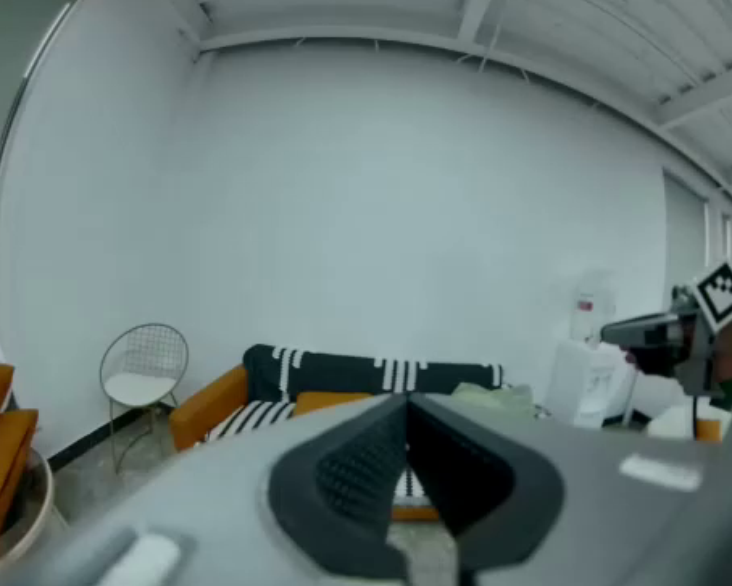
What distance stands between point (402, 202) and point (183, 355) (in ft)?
6.164

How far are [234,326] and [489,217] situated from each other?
1.868 meters

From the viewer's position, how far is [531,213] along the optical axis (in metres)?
1.399

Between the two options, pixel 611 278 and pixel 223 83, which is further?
pixel 223 83

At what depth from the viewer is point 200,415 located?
1051mm

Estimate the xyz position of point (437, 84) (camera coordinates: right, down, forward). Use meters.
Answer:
(0.476, -1.480, 1.329)

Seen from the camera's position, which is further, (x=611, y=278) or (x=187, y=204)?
(x=187, y=204)

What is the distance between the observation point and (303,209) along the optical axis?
1.494 metres

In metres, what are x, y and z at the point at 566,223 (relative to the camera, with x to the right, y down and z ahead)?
(1.456, -0.493, 1.382)

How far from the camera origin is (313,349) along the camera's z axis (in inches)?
62.60

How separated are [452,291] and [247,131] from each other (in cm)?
180.0

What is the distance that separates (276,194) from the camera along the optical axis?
1488 mm

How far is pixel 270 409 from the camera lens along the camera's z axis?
1.373 meters

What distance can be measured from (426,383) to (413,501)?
749mm

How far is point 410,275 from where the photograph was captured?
59.25 inches

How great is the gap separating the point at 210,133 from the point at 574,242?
111.35 inches

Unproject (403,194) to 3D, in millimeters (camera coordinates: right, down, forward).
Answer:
(233, -625, 1450)

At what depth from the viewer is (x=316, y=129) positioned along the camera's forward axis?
1.428m

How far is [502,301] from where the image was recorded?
148.1cm

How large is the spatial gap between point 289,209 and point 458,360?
1498 mm
